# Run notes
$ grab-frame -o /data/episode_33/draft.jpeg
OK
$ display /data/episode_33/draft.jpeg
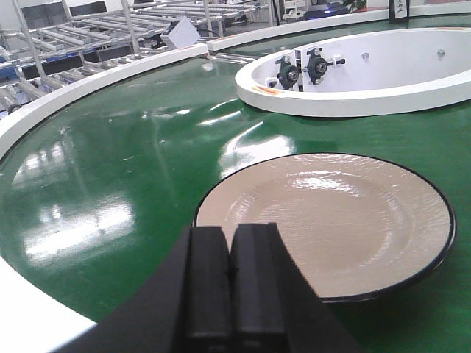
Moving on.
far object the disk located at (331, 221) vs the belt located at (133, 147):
the belt
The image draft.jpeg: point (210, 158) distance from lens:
57 cm
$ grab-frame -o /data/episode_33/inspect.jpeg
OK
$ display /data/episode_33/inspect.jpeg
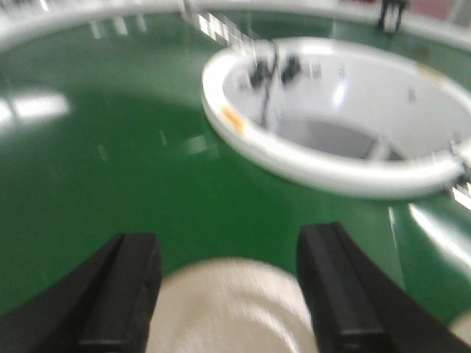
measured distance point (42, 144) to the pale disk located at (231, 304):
41 cm
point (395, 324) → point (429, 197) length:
62 cm
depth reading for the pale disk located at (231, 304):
39 cm
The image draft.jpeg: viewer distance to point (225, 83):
98 cm
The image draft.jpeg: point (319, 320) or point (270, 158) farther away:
point (270, 158)
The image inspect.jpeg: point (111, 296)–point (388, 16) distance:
147 cm
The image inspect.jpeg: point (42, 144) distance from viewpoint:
60 cm
